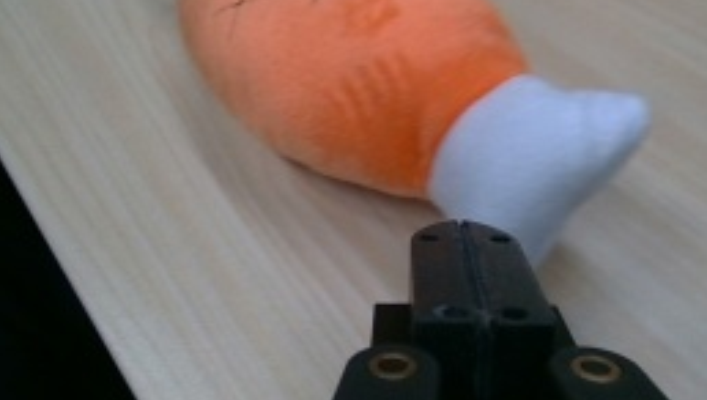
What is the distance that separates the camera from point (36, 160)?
0.674 ft

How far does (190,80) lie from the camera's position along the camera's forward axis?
0.216 meters

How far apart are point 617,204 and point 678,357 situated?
0.147ft

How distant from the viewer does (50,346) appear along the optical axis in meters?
0.298

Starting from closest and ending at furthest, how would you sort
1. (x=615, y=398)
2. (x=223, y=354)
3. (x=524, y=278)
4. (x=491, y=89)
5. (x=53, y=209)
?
(x=615, y=398) → (x=524, y=278) → (x=491, y=89) → (x=223, y=354) → (x=53, y=209)

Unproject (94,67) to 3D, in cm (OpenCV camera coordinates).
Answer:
(-9.4, -4.9, 22.8)

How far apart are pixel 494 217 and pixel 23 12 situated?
0.726ft

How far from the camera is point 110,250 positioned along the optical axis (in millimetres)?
180

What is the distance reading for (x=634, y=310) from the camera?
0.144 meters

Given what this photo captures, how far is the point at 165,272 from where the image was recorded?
172 mm

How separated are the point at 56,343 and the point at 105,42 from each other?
6.06 inches

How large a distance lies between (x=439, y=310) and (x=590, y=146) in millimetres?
64

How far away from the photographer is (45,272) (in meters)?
0.307

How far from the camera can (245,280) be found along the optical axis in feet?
0.547

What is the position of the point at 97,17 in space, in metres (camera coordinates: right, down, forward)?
(-0.100, -0.071, 0.245)

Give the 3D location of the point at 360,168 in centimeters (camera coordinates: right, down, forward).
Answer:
(0.2, -0.8, 15.2)

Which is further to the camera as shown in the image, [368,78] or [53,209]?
[53,209]

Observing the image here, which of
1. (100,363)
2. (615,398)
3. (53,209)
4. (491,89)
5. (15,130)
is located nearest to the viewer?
(615,398)

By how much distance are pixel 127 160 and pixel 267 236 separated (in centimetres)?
5.9

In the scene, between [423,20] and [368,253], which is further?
[368,253]

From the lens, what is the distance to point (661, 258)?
150mm

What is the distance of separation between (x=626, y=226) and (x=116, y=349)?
0.141 metres

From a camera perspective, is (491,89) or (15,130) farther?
(15,130)
